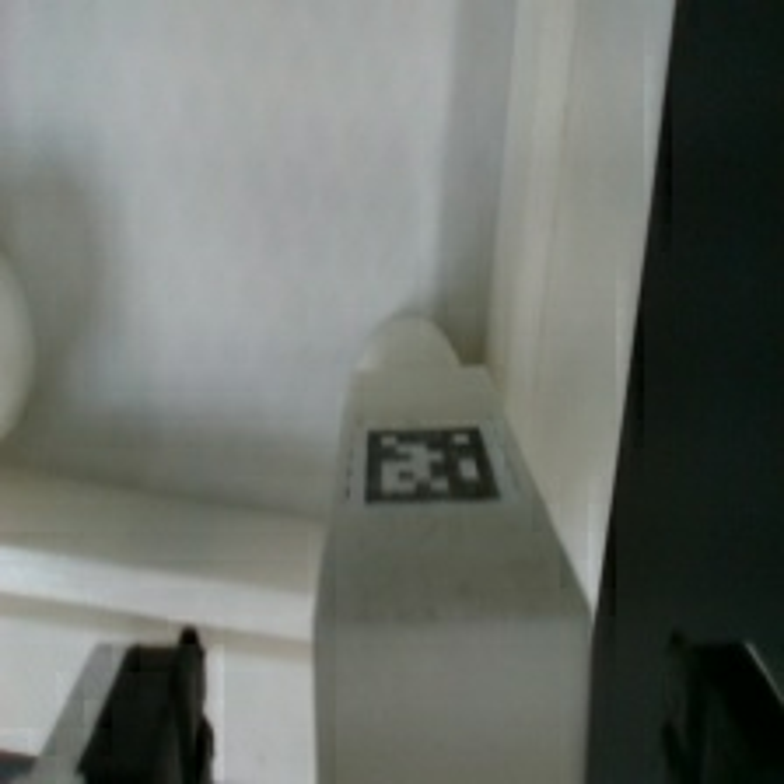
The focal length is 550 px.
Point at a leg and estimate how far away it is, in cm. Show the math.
Pixel: (439, 579)
Endpoints: (327, 551), (565, 551)
Size in the image = 565 - 327 = 238 px
Real size ≈ 3.0 cm
Depth = focal length × real size / size in the image = 550 × 3.0 / 238 = 6.9 cm
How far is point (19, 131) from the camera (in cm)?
13.8
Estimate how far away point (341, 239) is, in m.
0.145
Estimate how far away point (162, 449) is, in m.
0.151
